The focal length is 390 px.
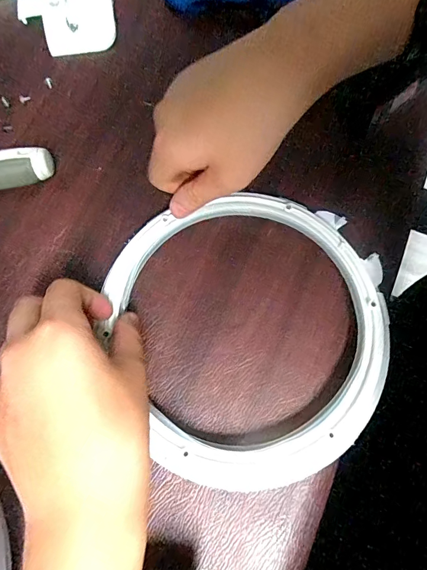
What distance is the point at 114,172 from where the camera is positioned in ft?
1.012

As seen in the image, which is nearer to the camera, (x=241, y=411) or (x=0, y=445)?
(x=0, y=445)

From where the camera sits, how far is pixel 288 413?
26.5 centimetres

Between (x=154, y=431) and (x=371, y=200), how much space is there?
334 millimetres

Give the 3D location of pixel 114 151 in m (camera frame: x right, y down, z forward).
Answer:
(-0.079, -0.106, 0.312)

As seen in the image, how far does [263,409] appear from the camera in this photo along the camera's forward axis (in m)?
0.266

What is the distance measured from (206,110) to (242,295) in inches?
5.13

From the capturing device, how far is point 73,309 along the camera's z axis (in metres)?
0.202

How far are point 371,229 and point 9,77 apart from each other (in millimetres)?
389

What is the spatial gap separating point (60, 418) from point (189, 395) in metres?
0.110

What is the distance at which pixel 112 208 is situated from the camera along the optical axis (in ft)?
0.996

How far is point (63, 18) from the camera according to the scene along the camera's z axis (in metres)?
0.341

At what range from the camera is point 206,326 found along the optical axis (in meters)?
0.280

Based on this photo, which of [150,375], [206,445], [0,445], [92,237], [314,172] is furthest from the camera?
[314,172]

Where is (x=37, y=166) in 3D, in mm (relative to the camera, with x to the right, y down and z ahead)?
(-129, -87, 286)

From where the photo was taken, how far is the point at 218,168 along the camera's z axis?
229 mm

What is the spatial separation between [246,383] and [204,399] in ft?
0.099

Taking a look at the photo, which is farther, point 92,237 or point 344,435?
point 92,237

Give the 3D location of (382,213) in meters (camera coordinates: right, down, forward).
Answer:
(0.189, -0.080, 0.435)

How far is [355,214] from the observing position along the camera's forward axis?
1.453 ft

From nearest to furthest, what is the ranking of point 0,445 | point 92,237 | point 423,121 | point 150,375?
point 0,445 < point 150,375 < point 92,237 < point 423,121

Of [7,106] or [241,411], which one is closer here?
[241,411]

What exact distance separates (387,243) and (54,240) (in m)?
0.356
